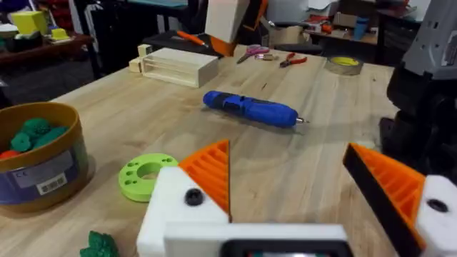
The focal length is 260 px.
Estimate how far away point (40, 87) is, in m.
2.686
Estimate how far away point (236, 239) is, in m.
0.098
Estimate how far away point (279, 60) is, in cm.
88.0
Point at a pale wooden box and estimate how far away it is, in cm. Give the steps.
Position in the image: (184, 68)
Edge pixels: (142, 60), (216, 74)
Size in pixels = √((216 − 142)² + (74 − 60)²) = 75 px
Physical size ≈ 21.2 cm
Depth = focal length × physical size / size in pixels = 260 × 21.2 / 75 = 73.5 cm
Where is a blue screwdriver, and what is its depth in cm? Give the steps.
Position in the image: (268, 113)
Edge pixels: (203, 97), (307, 121)
Size in pixels = √((307 − 203)² + (121 − 97)²) = 107 px
Physical size ≈ 23.0 cm
Depth = focal length × physical size / size in pixels = 260 × 23.0 / 107 = 55.9 cm
